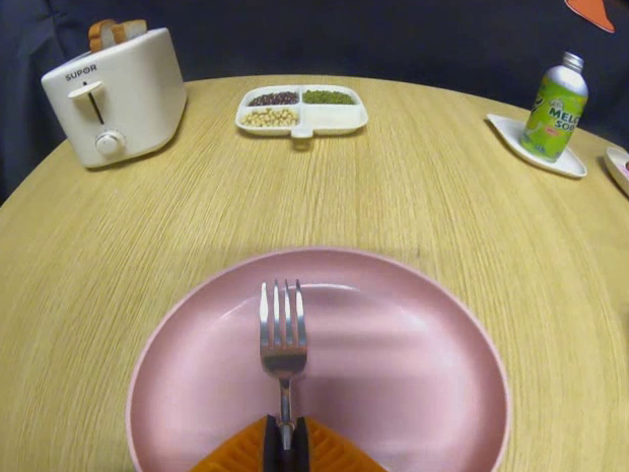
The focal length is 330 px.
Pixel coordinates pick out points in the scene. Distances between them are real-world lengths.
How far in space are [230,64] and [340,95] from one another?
36.2 centimetres

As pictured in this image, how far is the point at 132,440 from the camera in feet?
0.389

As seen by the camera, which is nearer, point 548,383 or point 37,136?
point 548,383

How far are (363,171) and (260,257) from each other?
182 millimetres

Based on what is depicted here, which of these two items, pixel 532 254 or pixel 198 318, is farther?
pixel 532 254

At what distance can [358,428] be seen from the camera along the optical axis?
15.1cm

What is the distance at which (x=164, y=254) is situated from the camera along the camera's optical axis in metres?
0.247

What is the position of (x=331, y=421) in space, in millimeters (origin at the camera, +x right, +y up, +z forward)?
(11, -114, 154)

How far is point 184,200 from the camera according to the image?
29.4 centimetres

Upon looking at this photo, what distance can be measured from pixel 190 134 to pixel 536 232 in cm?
41.2

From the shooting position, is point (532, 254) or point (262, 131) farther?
point (262, 131)

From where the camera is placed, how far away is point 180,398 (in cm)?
15.5

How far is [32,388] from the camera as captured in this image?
0.155 metres

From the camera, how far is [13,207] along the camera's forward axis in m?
0.303

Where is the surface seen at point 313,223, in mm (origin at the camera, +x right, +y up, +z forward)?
(0, 12, 273)

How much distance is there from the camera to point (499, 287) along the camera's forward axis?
22.9 centimetres

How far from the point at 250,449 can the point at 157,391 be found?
0.085 metres

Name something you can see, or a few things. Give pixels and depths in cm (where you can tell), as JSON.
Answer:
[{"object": "white toaster", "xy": [117, 100], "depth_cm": 27.3}, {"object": "green bottle", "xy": [556, 107]}, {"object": "pink plate", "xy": [401, 364], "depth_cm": 17.7}, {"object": "steel fork", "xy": [285, 334]}]
